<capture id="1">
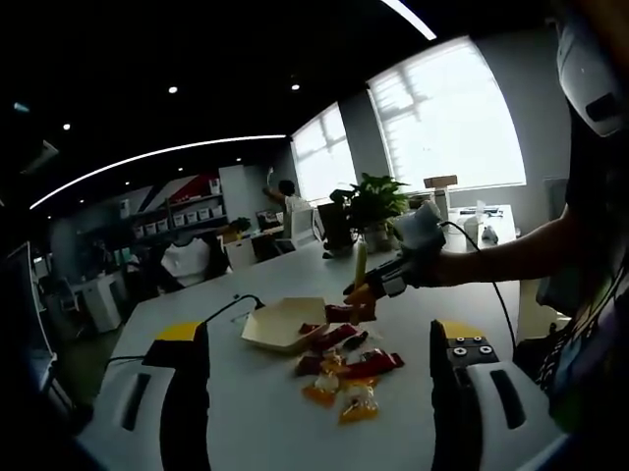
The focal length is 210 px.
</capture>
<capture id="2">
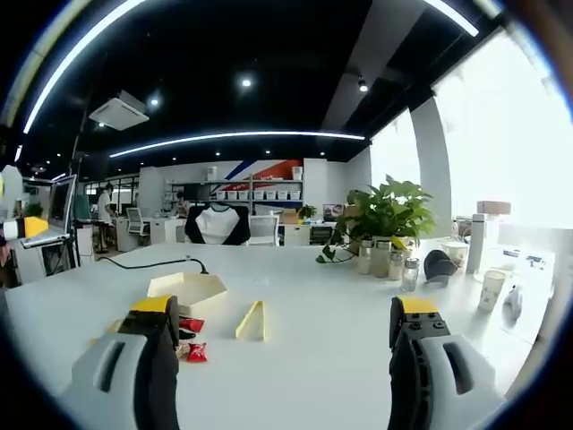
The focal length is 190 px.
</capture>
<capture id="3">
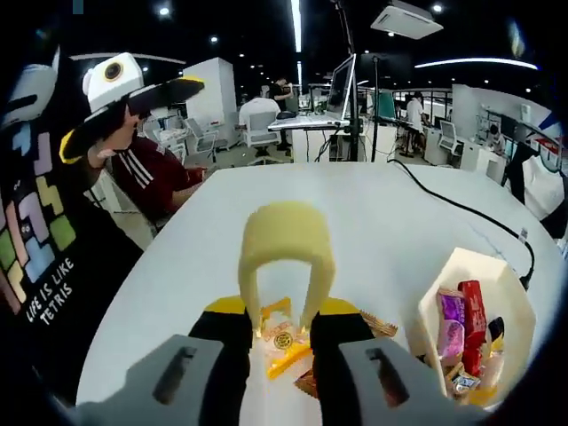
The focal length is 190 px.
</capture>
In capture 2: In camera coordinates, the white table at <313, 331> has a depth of 290 millimeters.
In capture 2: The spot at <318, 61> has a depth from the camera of 1876 millimeters.
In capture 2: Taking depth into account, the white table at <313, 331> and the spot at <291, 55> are 2717 millimeters apart.
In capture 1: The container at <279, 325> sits 448 millimeters from the camera.
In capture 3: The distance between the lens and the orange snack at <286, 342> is 119 millimeters.
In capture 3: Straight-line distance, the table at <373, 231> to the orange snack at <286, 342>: 193 millimeters.
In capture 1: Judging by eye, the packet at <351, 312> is 314 millimeters from the camera.
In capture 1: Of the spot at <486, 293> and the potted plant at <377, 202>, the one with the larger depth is the potted plant at <377, 202>.
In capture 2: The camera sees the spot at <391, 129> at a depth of 2854 millimeters.
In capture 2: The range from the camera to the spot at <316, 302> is 413 millimeters.
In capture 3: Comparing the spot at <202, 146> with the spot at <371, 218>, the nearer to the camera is the spot at <371, 218>.
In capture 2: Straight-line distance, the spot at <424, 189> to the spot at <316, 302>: 2581 millimeters.
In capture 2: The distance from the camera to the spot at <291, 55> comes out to 1804 millimeters.
